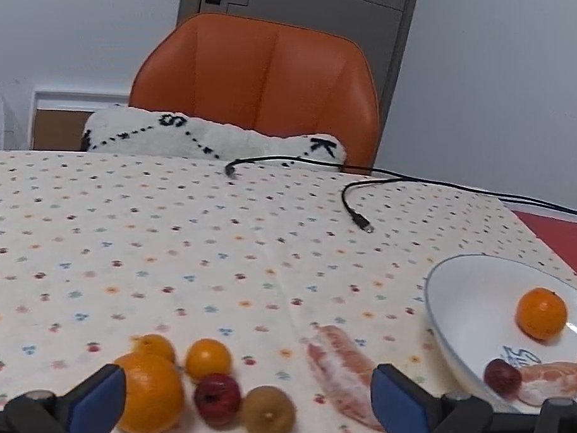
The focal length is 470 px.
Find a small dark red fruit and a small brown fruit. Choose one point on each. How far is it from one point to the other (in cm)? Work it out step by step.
Small dark red fruit: pixel (215, 397), depth ≈ 21.8 cm
Small brown fruit: pixel (268, 409), depth ≈ 20.9 cm
Gap across the image ≈ 2.5 cm
Depth gap = 21.8 − 20.9 = 0.9 cm
Straight-line distance = √(gap across the image² + depth gap²) = √(2.5² + 0.9²) = 2.7 cm
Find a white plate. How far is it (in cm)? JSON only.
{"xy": [471, 292], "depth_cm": 33.9}
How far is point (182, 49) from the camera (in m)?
0.847
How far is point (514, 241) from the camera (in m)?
0.509
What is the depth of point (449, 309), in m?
0.313
